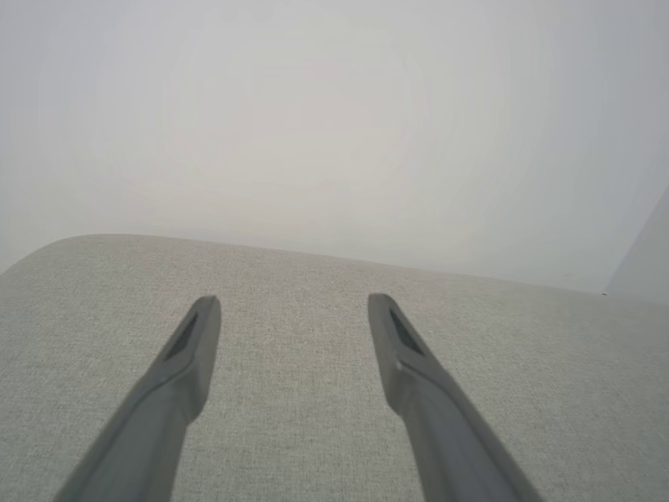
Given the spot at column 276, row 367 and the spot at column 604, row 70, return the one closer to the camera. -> the spot at column 276, row 367
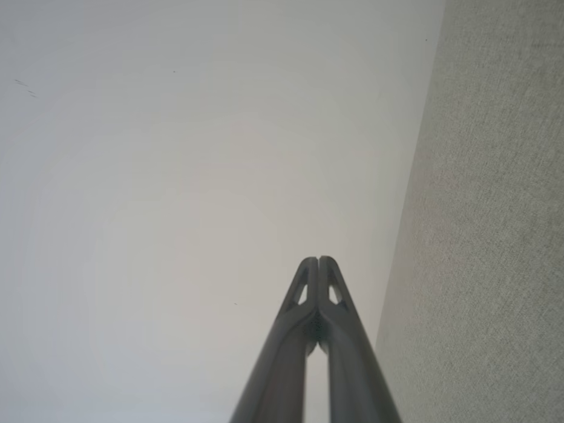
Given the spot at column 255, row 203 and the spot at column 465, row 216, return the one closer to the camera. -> the spot at column 465, row 216
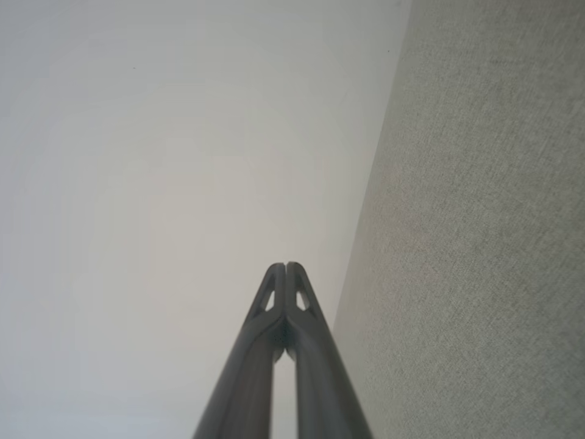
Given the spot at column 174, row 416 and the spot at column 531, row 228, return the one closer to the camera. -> the spot at column 531, row 228
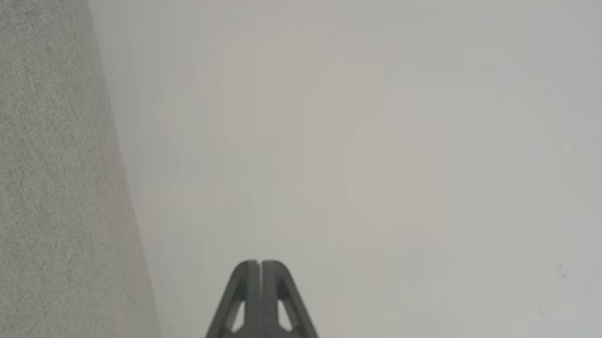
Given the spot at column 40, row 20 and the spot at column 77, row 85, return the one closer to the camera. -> the spot at column 40, row 20
